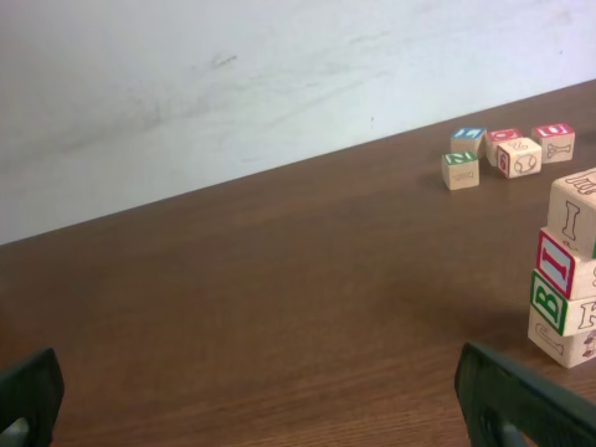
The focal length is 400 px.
left or right the red-lettered block near x=585, y=277: Right.
the red-lettered block near x=585, y=277 distance along gripper axis: 0.099 meters.
